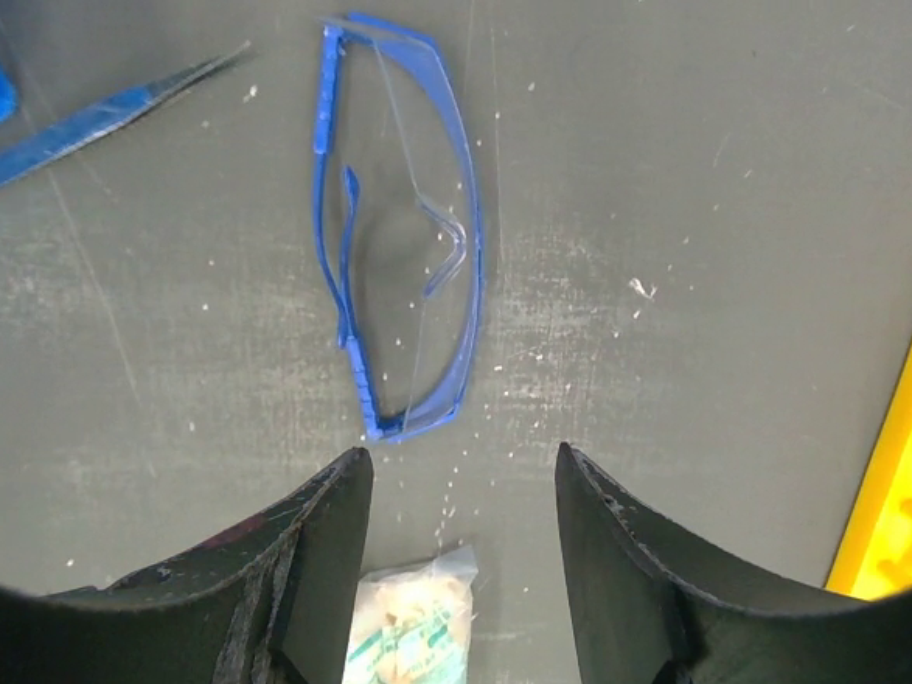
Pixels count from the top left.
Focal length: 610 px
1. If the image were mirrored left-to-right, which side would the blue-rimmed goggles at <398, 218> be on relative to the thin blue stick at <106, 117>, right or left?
left
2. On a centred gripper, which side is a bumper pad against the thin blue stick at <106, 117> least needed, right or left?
right
